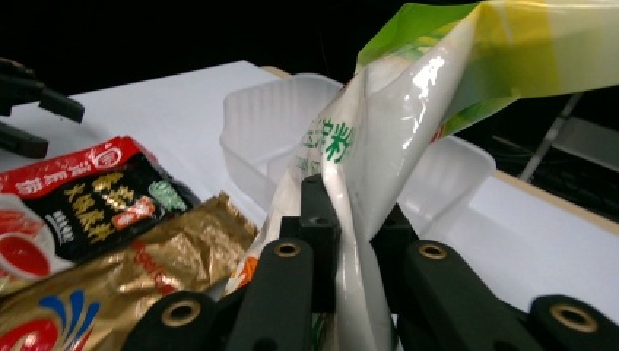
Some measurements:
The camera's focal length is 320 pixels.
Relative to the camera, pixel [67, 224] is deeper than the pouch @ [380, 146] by 7 inches.
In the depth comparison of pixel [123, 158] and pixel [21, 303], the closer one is pixel [21, 303].
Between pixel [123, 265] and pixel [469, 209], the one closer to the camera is pixel [123, 265].
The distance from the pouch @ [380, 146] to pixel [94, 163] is 13 inches.
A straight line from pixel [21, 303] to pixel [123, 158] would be 6 inches long.
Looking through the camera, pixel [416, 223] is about 13 inches away.
